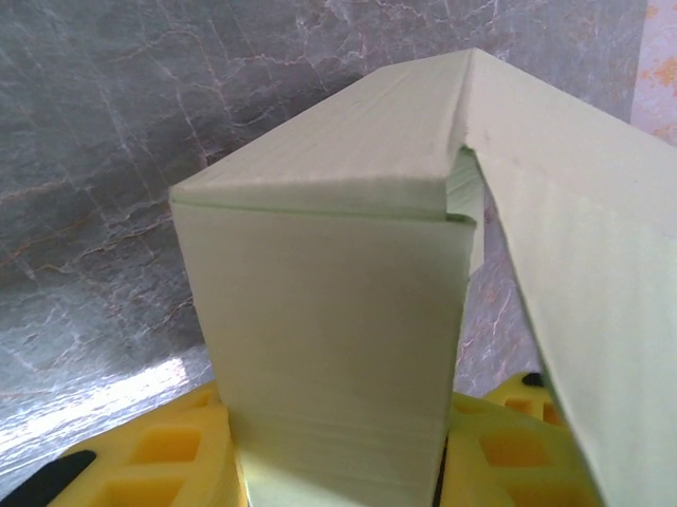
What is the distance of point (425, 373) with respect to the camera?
61 mm

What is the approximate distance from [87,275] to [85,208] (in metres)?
0.019

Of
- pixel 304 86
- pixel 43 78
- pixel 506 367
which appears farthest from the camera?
pixel 506 367

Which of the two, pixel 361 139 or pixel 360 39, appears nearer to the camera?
pixel 361 139

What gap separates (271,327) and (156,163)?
8.7 cm

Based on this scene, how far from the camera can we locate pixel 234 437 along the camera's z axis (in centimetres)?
7.8

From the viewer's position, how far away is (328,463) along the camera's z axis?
75 millimetres

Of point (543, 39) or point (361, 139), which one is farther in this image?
point (543, 39)

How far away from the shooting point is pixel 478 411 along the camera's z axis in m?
0.075

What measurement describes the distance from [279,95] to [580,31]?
1.057ft

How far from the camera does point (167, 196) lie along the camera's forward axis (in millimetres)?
131

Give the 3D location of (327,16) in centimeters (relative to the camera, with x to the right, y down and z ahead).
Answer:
(-0.2, -9.4, 16.3)

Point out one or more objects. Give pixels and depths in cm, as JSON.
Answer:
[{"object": "paper box", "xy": [339, 317], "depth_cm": 6.1}]

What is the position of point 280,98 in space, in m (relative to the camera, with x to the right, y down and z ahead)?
(-0.020, -0.058, 0.154)

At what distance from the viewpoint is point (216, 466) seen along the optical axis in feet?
0.203

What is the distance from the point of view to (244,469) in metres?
0.081

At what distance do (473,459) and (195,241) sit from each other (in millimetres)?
53

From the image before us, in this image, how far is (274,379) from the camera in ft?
0.226
